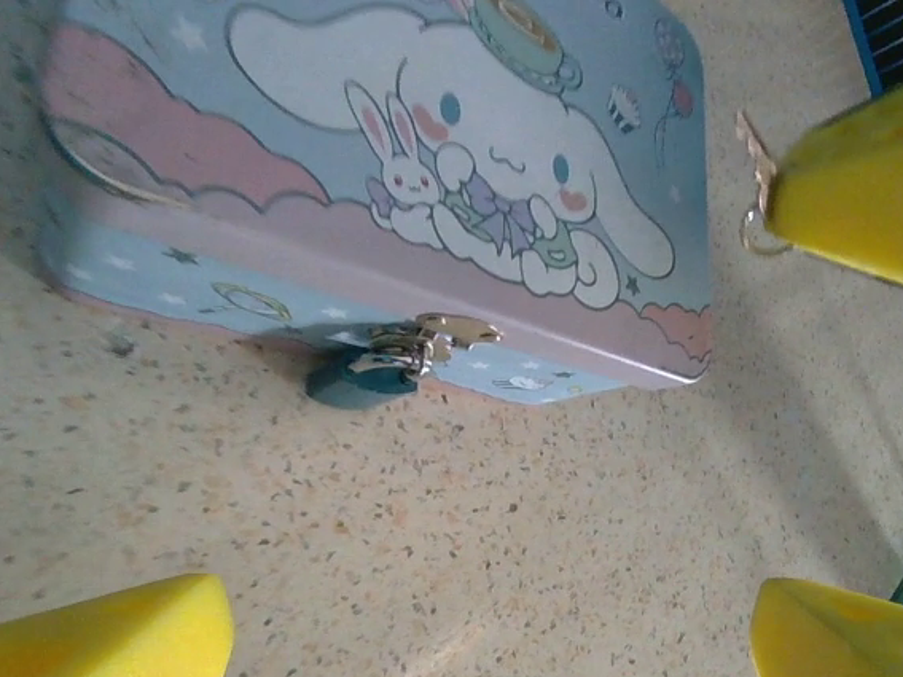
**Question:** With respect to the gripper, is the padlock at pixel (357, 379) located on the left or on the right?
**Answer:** left

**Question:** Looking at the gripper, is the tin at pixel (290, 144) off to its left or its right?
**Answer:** left

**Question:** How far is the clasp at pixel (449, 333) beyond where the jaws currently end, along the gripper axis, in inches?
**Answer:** roughly 2.7 inches

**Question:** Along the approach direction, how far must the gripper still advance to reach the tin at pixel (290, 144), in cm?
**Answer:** roughly 5.4 centimeters

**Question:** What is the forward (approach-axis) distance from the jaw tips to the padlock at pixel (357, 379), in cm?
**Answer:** roughly 8.3 centimeters

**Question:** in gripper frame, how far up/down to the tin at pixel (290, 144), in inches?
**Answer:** up by 2.4 inches

